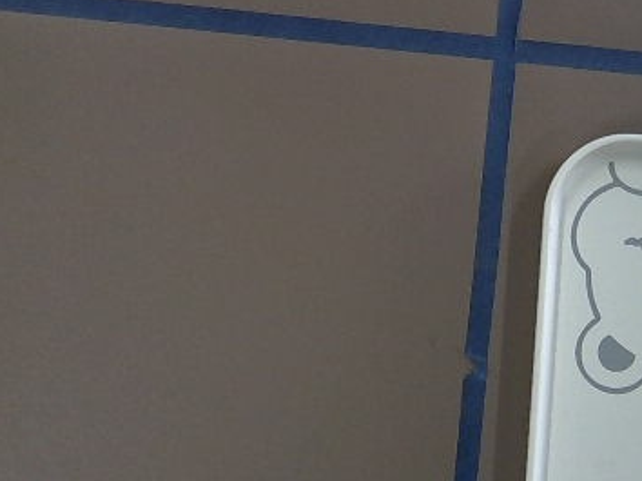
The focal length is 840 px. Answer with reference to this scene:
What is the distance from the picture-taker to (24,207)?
1.187 feet

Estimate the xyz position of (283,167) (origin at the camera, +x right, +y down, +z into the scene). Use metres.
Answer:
(-0.015, -0.031, 0.357)

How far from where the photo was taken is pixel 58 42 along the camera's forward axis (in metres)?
0.359

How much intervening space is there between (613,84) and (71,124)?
22.8 cm

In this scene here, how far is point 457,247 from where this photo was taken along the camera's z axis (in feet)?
1.164

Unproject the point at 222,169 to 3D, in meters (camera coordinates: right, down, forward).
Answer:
(-0.041, -0.030, 0.358)

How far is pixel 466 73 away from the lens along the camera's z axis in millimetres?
352

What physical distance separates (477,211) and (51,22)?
0.193 metres

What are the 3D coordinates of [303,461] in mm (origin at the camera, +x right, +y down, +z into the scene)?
(-7, 94, 361)

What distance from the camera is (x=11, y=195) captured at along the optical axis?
362mm

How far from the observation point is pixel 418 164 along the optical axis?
0.354m

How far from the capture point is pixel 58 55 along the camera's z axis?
0.359m

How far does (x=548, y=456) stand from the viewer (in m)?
0.354

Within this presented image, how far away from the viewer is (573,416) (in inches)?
13.91

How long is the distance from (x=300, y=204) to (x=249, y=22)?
0.078 meters

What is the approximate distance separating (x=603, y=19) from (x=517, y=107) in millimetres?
53

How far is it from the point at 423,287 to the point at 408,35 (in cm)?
10.7

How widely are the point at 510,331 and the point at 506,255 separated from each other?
0.107 ft
